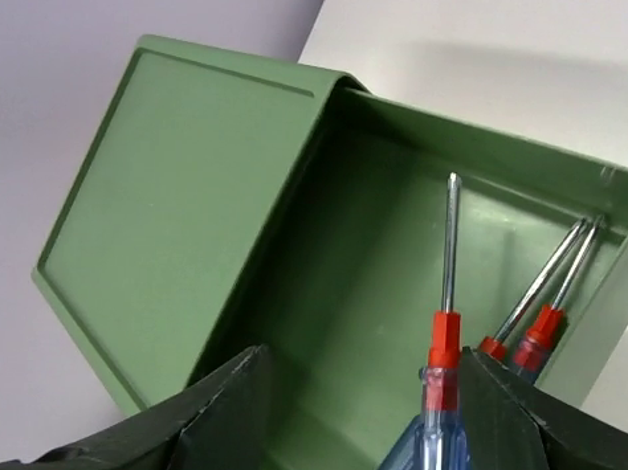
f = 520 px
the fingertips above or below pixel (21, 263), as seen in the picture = below
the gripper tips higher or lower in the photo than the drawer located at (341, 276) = lower
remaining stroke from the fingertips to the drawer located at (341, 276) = 4.1 inches
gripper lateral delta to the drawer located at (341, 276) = 0.5 inches to the left
